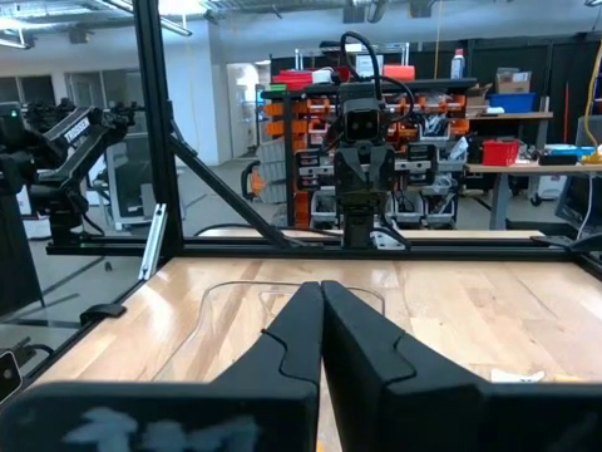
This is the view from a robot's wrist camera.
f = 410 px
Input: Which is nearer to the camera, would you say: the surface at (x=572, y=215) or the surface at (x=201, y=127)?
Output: The surface at (x=572, y=215)
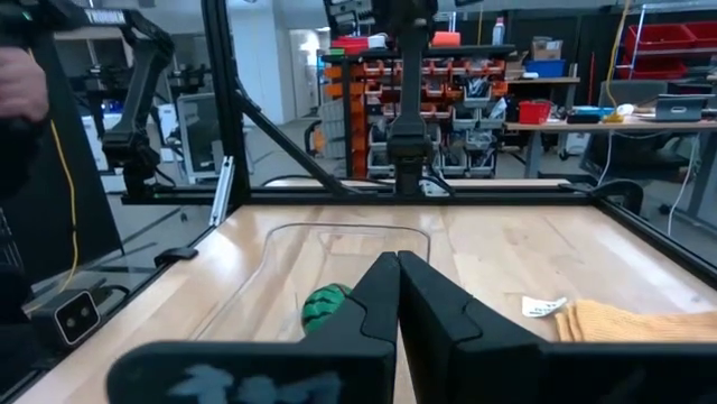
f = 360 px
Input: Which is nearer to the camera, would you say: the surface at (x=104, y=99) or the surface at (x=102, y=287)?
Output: The surface at (x=102, y=287)
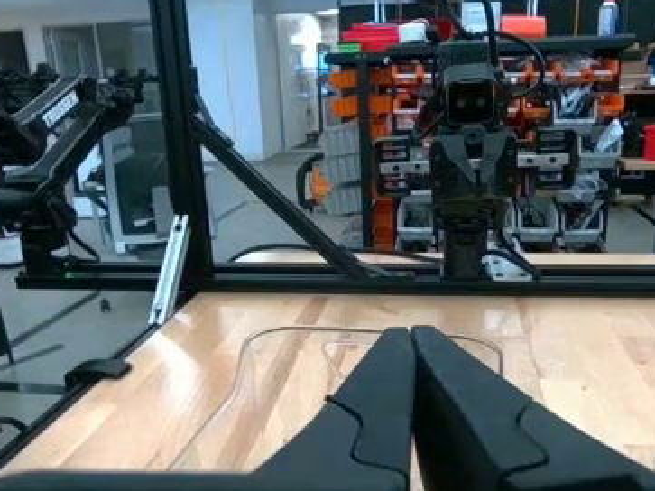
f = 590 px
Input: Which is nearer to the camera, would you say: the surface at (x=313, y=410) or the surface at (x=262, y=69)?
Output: The surface at (x=313, y=410)
